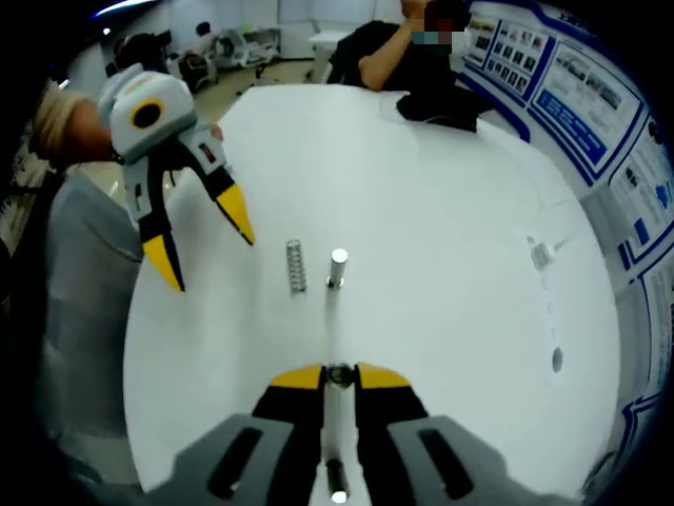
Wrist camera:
viewer distance to the spot at pixel (304, 256): 227 mm.
viewer distance to the spot at pixel (450, 235): 261 mm.
viewer distance to the spot at pixel (474, 242): 261 mm.
